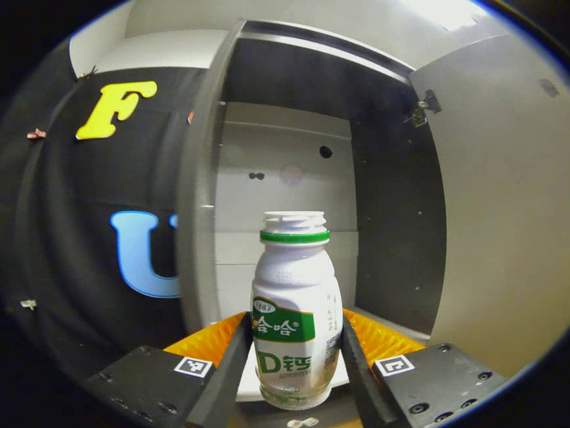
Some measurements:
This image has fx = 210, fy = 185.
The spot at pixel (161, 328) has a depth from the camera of 19.0 in.
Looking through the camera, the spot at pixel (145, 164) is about 21.4 in away.
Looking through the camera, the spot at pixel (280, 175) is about 19.3 in away.
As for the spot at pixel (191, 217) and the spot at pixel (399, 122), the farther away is the spot at pixel (399, 122).
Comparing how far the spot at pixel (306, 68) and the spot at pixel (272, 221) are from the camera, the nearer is the spot at pixel (272, 221).
